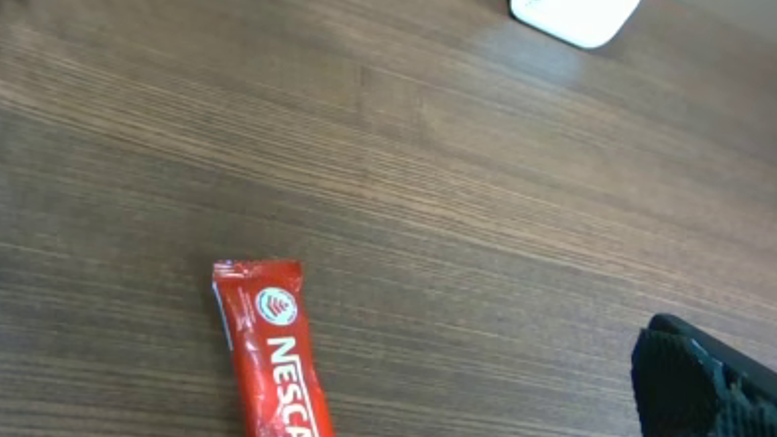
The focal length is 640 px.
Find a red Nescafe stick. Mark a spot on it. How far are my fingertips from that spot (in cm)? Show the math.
Where the fingertips would meet: at (303, 353), depth: about 9.5 cm
Red Nescafe stick: at (254, 284), depth: about 22.2 cm
Forward = object depth - fingertip depth = 22.2 - 9.5 = 12.7 cm
Right of the fingertips: about -1.8 cm
Down from the fingertips: about 2.1 cm
Distance = sqrt(forward^2 + right^2 + down^2) = sqrt(12.7^2 + (-1.8)^2 + 2.1^2) = 13.0 cm
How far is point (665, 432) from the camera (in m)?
0.085
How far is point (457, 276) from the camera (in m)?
0.279
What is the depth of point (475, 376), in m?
0.248
